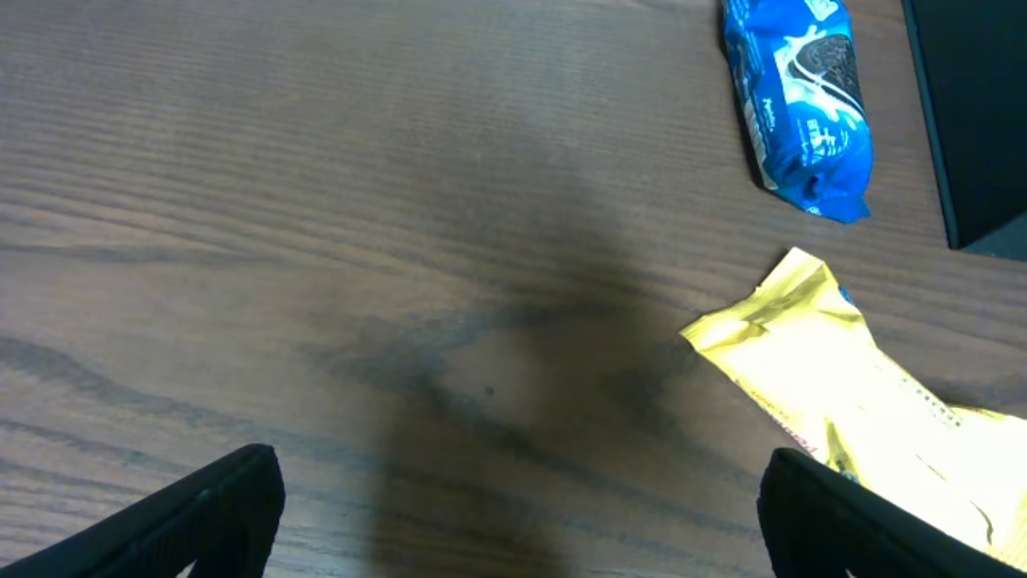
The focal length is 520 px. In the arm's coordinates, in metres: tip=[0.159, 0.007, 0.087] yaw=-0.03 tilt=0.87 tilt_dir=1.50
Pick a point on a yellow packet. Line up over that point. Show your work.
Yellow packet: pixel (925, 450)
Going straight down, the gripper lands at: (502, 496)
Offset right in the picture: about 0.136 m
Offset up in the picture: about 0.013 m
Picture right, in the arm's axes = (cos(yaw), sin(yaw)) = (cos(-0.03), sin(-0.03)) = (1.000, -0.030)
Picture up, in the arm's axes = (-sin(yaw), cos(yaw)) = (0.030, 1.000)
Move = offset right * picture right + offset up * picture up = 0.136 * (1.000, -0.030) + 0.013 * (0.030, 1.000) = (0.136, 0.009) m
New position = tip + move = (0.159, 0.007) + (0.136, 0.009) = (0.295, 0.016) m
Distance to move = sqrt(0.136^2 + 0.009^2) = 0.136 m
Already lined up (within 0.02 m)? 0.136 >= 0.02, so no
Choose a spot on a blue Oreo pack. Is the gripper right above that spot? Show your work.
Blue Oreo pack: pixel (790, 34)
Going straight down, the gripper lands at: (502, 496)
Offset right in the picture: about 0.127 m
Offset up in the picture: about 0.195 m
Picture right, in the arm's axes = (cos(yaw), sin(yaw)) = (cos(-0.03), sin(-0.03)) = (1.000, -0.030)
Picture up, in the arm's axes = (-sin(yaw), cos(yaw)) = (0.030, 1.000)
Move = offset right * picture right + offset up * picture up = 0.127 * (1.000, -0.030) + 0.195 * (0.030, 1.000) = (0.133, 0.191) m
New position = tip + move = (0.159, 0.007) + (0.133, 0.191) = (0.292, 0.198) m
Distance to move = sqrt(0.133^2 + 0.191^2) = 0.233 m
Lined up (within 0.02 m)? 0.233 >= 0.02, so no
